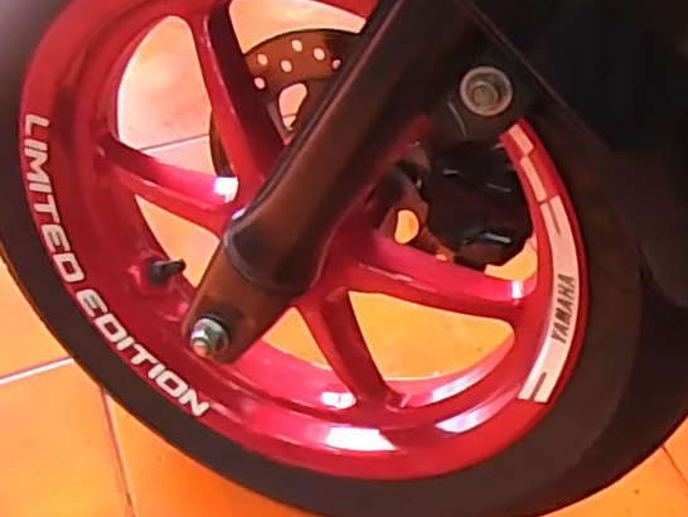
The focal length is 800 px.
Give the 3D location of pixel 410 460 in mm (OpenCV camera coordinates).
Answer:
(38, 117, 472)

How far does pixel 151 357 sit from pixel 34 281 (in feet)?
0.30

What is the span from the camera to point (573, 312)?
37.8 cm

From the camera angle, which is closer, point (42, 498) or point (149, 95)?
point (42, 498)

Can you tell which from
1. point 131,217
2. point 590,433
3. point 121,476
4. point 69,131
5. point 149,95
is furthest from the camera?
point 149,95

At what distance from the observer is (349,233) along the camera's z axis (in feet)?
1.38

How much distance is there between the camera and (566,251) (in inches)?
14.36

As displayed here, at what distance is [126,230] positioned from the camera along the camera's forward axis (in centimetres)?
52.2

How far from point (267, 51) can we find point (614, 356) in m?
0.26

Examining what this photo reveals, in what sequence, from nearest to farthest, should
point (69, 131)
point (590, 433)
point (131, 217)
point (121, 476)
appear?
point (590, 433) → point (69, 131) → point (131, 217) → point (121, 476)

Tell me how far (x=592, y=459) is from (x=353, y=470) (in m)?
0.14

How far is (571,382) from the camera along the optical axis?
403 millimetres

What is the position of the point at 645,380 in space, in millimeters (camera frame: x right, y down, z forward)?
(139, 56, 376)

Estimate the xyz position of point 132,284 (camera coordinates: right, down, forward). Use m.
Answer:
(-0.140, 0.017, 0.526)

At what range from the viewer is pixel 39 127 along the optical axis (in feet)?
1.48

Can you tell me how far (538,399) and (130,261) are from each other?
274 millimetres

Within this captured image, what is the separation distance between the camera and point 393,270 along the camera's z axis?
1.401 ft

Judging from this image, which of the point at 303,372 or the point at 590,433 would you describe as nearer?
the point at 590,433

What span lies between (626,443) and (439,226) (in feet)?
0.53

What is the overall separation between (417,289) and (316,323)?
7.4 centimetres

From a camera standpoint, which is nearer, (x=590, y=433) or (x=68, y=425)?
(x=590, y=433)

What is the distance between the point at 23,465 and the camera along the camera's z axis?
580mm

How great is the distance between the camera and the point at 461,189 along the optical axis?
46.7cm
